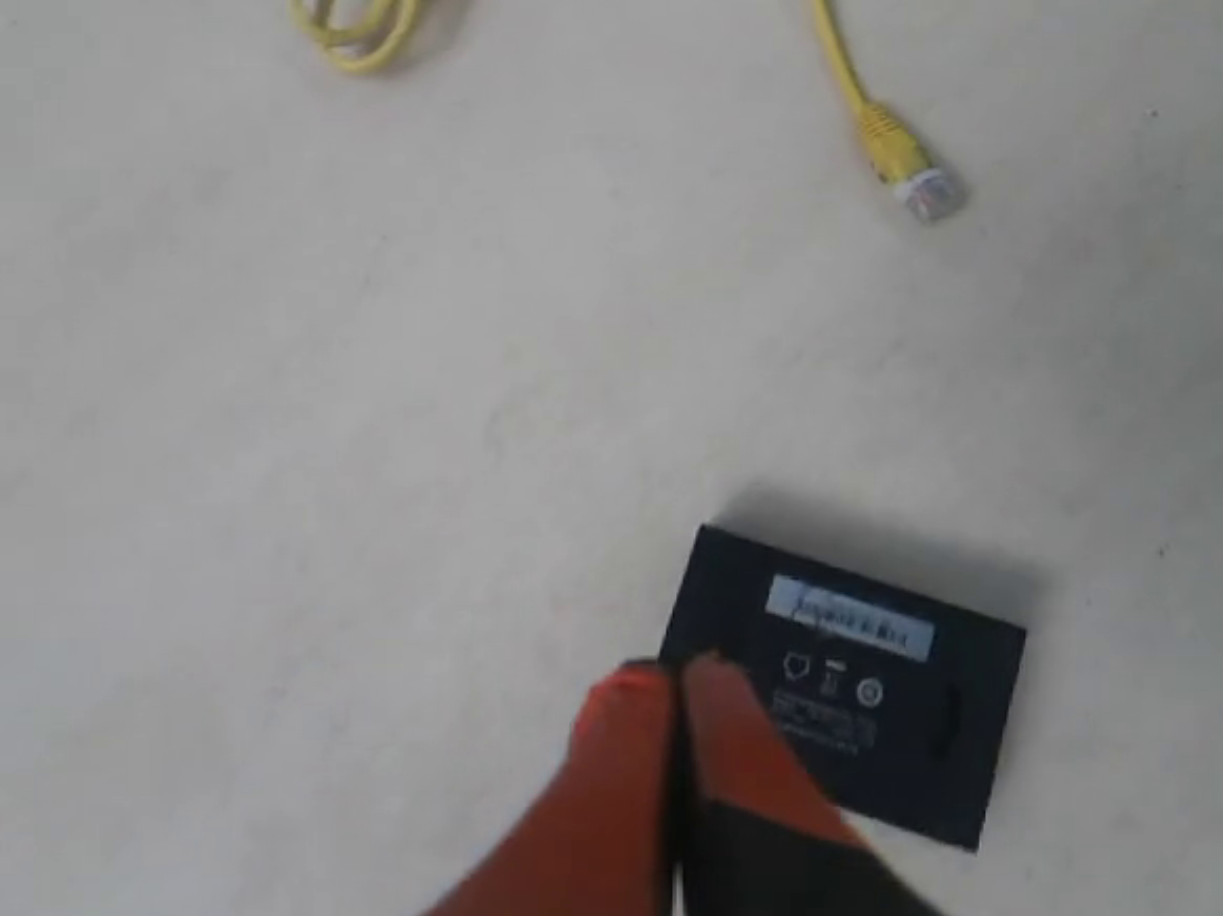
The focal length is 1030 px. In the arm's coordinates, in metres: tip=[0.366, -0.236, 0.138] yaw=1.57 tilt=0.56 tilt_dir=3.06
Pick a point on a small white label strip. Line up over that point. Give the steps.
Small white label strip: pixel (850, 620)
Where the gripper would land: (643, 698)
Error right in the picture: about 0.049 m
Error up in the picture: about 0.019 m
Picture right, in the arm's axes = (cos(yaw), sin(yaw)) = (cos(1.57), sin(1.57)) = (0.001, 1.000)
Picture up, in the arm's axes = (-sin(yaw), cos(yaw)) = (-1.000, 0.001)
Move = error right * picture right + error up * picture up = 0.049 * (0.001, 1.000) + 0.019 * (-1.000, 0.001) = (-0.019, 0.049) m
Goal = tip + move = (0.366, -0.236) + (-0.019, 0.049) = (0.347, -0.187) m
Length of the move = sqrt((-0.019)^2 + 0.049^2) = 0.053 m
Lined up already (within 0.02 m)? 0.053 >= 0.02, so no
